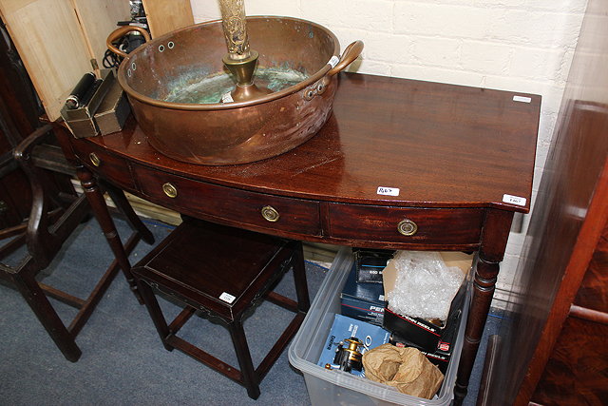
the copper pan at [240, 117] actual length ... 55 centimetres.
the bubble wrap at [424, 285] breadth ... 18 centimetres.
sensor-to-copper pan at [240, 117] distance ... 169 centimetres.
